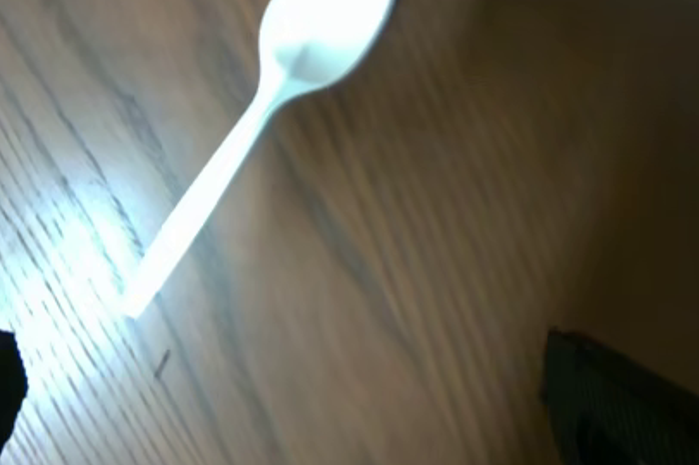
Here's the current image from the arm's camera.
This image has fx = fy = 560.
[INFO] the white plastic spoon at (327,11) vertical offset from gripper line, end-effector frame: up 1.3 in
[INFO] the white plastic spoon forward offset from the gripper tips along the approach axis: 5.1 in
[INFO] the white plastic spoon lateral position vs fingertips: right 0.7 in
